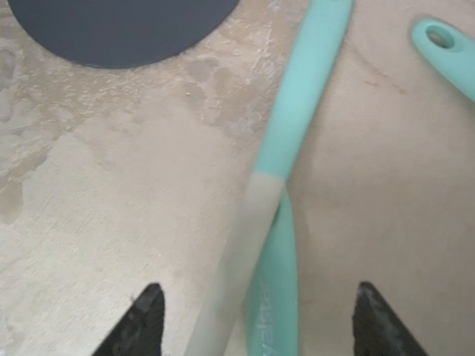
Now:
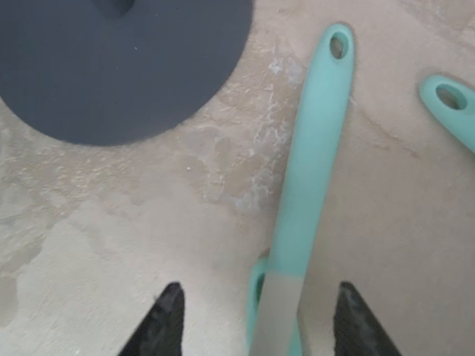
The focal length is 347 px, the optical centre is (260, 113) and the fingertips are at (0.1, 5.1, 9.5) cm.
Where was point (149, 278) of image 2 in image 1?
[146, 188]
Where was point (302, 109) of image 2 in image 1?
[298, 44]
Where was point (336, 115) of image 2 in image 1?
[330, 50]
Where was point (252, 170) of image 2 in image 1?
[247, 98]
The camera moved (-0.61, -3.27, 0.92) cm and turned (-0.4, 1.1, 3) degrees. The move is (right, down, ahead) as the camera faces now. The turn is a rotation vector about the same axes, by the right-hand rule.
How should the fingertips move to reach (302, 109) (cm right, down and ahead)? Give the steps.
In image 1: (298, 44)
Lens distortion: small
With the camera's turn undone = (298, 44) rotated by (0.4, -1.1, -3) degrees = (288, 40)
Disparity in y = 40 − 109 = -69 px
Pixels from centre = 40 − 113 = -73 px
Depth = (focal length × move down − pixels from centre × move ahead) / disparity = (347 × (-3.27) − (-73) × 0.92) / (-69) = (-1134.69 − (-67.16)) / (-69) = -1067.53 / (-69) = 15.5 cm
Right of the camera = (x − centre x) × depth / focal length = (302 − 260) × 15.5 / 347 = 1.9 cm
Down from the camera = (y − centre y) × depth / focal length = (109 − 113) × 15.5 / 347 = -0.2 cm
Offset = (right, down, depth) − fingertips = (1.9, -0.2, 15.5) − (0.1, 5.1, 9.5) = (1.8, -5.3, 6.0) cm
Between the fingers? no
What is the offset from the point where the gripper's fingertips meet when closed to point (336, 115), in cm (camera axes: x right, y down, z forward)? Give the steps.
In image 1: (330, 50)
Lens distortion: small, but non-square pixels can throw off triangulation
Estimated depth ≈ 15.8 cm
Right of the camera = (x − centre x) × depth / focal length = (336 − 260) × 15.8 / 347 = 3.5 cm
Down from the camera = (y − centre y) × depth / focal length = (115 − 113) × 15.8 / 347 = 0.1 cm
Offset = (right, down, depth) − fingertips = (3.5, 0.1, 15.8) − (0.1, 5.1, 9.5) = (3.4, -5.0, 6.3) cm
Between the fingers? no
